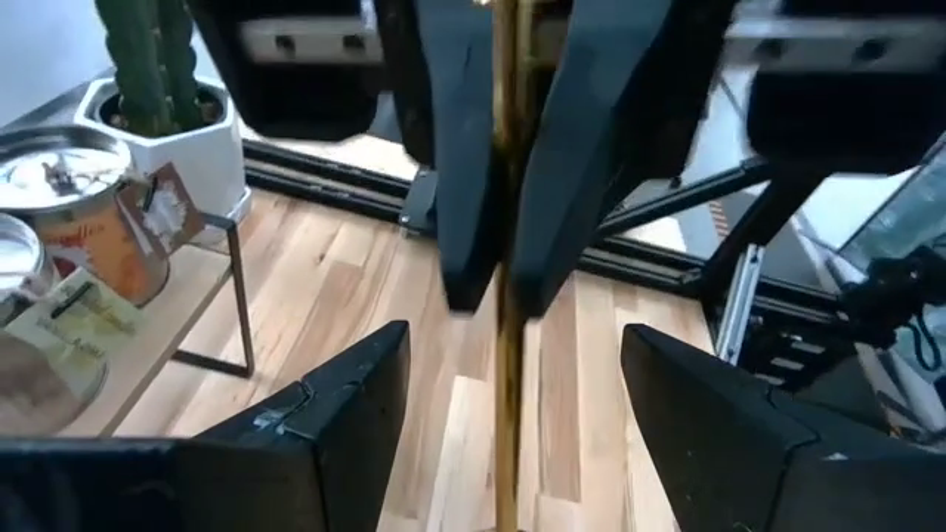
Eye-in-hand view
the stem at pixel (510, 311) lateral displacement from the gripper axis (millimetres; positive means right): -5
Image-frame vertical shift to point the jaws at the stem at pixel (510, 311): up
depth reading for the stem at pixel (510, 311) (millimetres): 69
